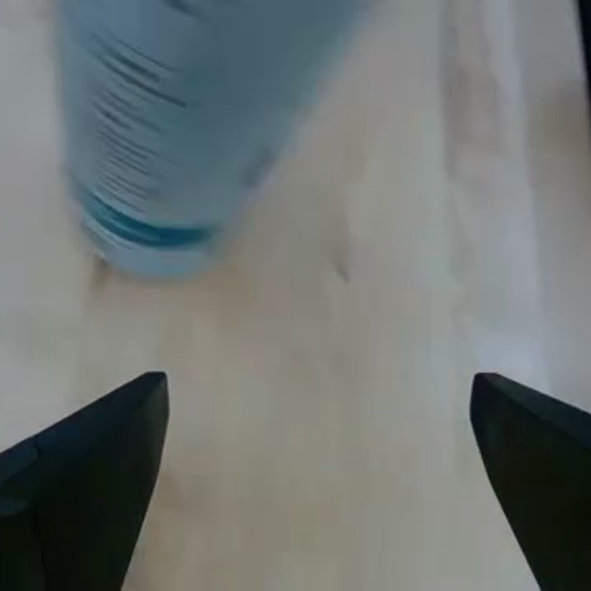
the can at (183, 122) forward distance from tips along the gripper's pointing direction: 0.4 inches
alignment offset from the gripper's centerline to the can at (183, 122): 1.0 inches left; 2.1 inches up
